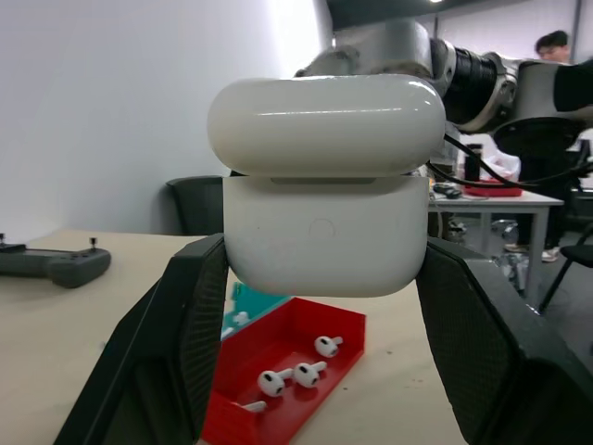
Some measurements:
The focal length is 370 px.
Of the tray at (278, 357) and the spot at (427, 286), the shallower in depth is the spot at (427, 286).
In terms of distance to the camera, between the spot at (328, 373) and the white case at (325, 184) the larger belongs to the spot at (328, 373).
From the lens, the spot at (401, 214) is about 0.08 m away.
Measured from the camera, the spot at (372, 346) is 0.34 m away.
